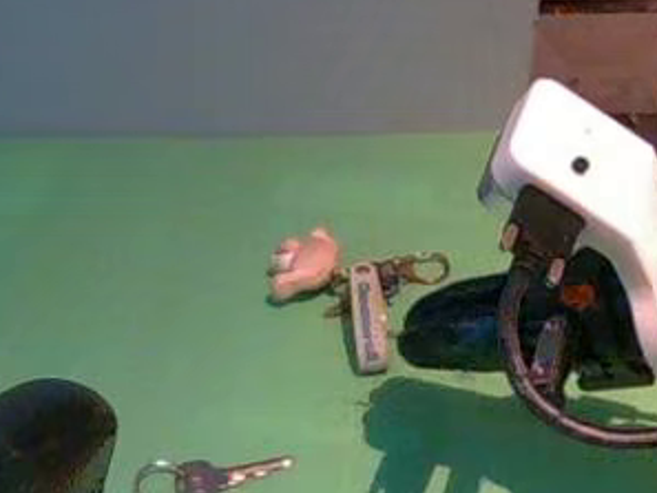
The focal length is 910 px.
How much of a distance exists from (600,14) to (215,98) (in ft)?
1.938

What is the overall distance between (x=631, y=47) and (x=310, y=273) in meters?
0.720

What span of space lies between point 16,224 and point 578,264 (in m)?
0.370

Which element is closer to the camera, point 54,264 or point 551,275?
point 551,275

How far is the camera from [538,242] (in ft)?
0.915

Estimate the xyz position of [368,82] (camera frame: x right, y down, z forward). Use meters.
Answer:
(0.025, -0.104, 0.599)

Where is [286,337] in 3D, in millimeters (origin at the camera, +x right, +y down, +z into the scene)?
(-22, 48, 462)

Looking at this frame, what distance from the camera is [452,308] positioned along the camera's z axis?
13.44 inches

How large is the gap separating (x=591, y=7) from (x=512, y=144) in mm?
828

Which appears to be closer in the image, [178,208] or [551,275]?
[551,275]

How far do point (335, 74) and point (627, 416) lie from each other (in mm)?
296

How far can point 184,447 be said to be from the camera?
404 millimetres

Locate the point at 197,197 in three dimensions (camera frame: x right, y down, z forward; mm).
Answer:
(-82, -29, 568)

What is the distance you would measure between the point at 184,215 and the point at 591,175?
314mm

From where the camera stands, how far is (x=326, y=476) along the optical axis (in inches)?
15.34

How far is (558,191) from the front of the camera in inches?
11.10

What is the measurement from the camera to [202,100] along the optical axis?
0.614m

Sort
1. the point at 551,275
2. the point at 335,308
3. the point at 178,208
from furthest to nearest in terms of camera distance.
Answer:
the point at 178,208 → the point at 335,308 → the point at 551,275

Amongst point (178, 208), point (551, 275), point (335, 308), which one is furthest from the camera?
point (178, 208)

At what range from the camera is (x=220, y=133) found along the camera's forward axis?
628 mm

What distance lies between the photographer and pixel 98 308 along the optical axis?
0.485 m

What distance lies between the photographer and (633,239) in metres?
0.287
